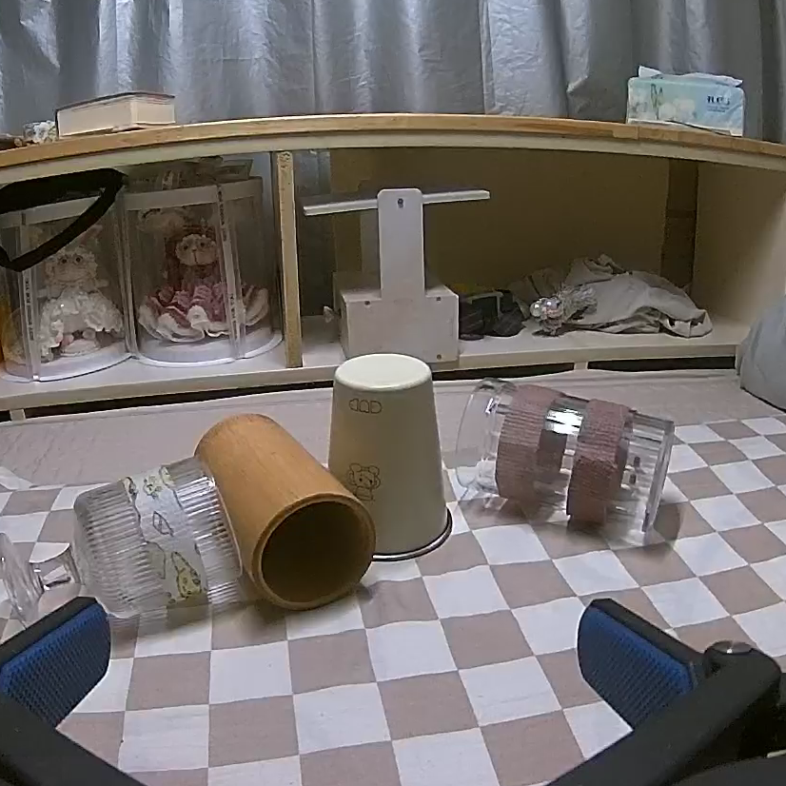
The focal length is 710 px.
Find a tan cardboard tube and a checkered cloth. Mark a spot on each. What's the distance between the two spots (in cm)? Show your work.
Tan cardboard tube: pixel (305, 536), depth ≈ 40.7 cm
Checkered cloth: pixel (438, 682), depth ≈ 32.5 cm
Offset across the image ≈ 9.0 cm
Depth offset = 40.7 - 32.5 = 8.2 cm
Distance = √(offset across the image² + depth offset²) = √(9.0² + 8.2²) = 12.2 cm
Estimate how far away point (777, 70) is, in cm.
102.6
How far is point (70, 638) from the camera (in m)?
0.119
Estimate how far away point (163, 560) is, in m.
0.352
